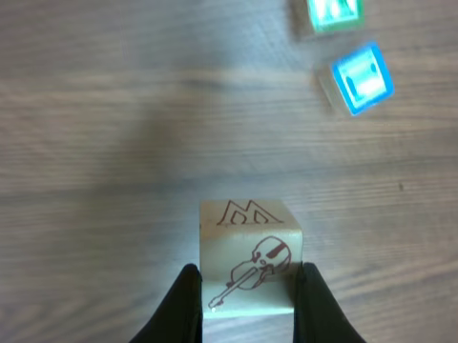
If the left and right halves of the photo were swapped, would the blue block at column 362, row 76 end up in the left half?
yes
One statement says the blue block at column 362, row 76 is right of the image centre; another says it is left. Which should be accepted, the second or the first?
the first
